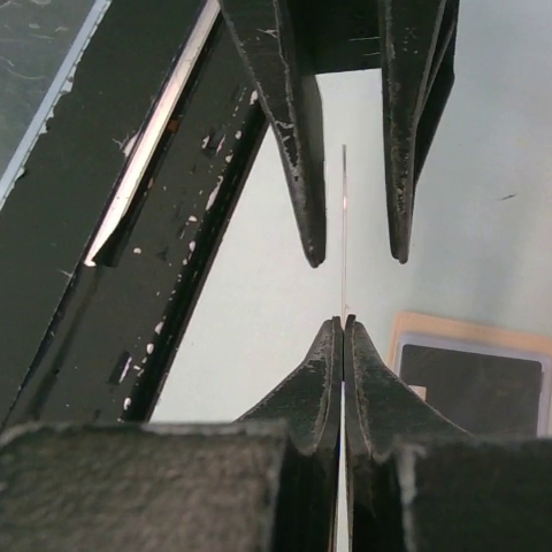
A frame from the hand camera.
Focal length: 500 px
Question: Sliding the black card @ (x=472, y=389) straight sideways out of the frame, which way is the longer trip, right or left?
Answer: left

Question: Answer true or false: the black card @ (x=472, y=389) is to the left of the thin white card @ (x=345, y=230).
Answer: false

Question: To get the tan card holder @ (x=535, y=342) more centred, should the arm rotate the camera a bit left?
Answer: no

